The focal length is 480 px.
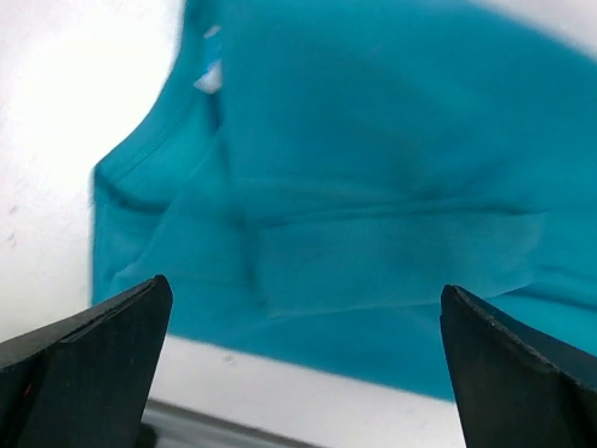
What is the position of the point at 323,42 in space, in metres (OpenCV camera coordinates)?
(0.012, -0.083, 0.219)

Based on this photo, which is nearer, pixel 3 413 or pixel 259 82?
pixel 3 413

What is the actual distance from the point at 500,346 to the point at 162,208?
0.187 m

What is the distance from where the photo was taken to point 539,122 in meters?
0.239

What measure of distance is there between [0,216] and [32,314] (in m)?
0.058

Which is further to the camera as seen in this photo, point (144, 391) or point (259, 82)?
point (259, 82)

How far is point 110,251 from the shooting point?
251 millimetres

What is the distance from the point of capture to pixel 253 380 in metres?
0.291

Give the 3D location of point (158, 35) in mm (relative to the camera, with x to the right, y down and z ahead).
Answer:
(-63, -84, 216)

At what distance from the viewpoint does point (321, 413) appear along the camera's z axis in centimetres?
30.5

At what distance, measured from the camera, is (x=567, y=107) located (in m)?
0.237

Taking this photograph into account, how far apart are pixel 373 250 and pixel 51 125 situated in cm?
16.5

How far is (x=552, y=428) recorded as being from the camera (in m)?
0.074

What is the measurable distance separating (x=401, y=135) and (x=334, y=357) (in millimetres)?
140

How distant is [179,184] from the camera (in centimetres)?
24.0

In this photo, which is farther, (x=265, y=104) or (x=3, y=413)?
(x=265, y=104)

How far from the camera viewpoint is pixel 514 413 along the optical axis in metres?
0.089

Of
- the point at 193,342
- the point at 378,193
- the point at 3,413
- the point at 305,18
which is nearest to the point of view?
the point at 3,413

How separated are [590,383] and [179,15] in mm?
209

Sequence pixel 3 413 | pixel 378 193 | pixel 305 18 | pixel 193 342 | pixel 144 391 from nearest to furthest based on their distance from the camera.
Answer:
pixel 3 413 → pixel 144 391 → pixel 305 18 → pixel 378 193 → pixel 193 342

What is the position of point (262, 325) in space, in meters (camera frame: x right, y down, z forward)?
(-0.021, 0.058, 0.273)

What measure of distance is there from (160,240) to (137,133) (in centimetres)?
5.4

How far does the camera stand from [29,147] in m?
0.231
